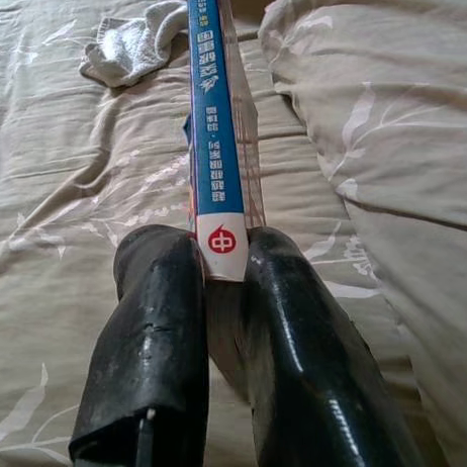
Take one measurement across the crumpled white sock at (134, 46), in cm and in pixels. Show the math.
Physical size ≈ 16.2 cm
Edges: (81, 64), (181, 32)
Apparent size = √((181 − 81)² + (64 − 32)²) = 105 px
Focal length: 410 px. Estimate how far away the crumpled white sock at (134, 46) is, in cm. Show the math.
Depth = focal length × physical size ÷ apparent size = 410 × 16.2 ÷ 105 = 63.3 cm
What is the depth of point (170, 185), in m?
0.466
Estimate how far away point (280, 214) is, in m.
0.415
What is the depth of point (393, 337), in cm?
31.7
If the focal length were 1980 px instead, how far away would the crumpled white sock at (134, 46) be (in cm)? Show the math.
Depth = focal length × physical size ÷ apparent size = 1980 × 16.2 ÷ 105 = 305.5 cm
